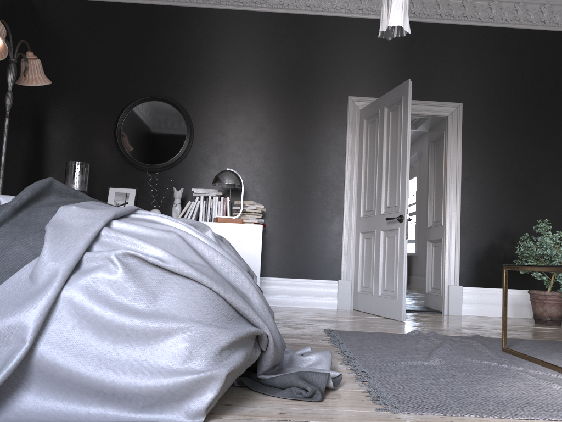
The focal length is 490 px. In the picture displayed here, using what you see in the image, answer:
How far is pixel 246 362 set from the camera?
184 centimetres

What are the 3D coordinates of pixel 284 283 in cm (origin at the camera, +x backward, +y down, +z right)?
(-562, 73, 4)

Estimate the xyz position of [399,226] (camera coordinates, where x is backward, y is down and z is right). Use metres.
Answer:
(-4.79, 0.06, 1.17)

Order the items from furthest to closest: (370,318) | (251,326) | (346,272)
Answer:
1. (346,272)
2. (370,318)
3. (251,326)

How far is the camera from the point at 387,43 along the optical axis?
233 inches

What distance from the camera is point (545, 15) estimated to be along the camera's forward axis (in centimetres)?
596

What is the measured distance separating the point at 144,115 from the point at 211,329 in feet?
15.2

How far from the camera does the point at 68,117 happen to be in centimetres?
572

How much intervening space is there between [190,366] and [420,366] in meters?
1.44

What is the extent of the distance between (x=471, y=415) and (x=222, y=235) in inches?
141

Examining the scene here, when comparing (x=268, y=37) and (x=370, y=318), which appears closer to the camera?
(x=370, y=318)

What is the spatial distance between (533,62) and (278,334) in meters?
5.57

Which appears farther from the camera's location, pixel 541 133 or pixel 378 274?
pixel 541 133

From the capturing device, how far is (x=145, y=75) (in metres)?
5.79

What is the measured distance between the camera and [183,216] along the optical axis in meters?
5.35

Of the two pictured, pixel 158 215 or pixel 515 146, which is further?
pixel 515 146

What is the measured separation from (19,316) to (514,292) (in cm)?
557

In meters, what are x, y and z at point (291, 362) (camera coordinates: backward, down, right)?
(-2.26, 0.66, 0.05)

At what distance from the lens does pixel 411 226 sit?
1318 centimetres

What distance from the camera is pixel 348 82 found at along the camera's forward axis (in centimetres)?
587

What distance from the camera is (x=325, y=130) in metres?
5.81

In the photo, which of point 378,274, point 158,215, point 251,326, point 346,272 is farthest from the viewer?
point 346,272

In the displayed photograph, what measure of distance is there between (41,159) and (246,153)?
7.83 feet
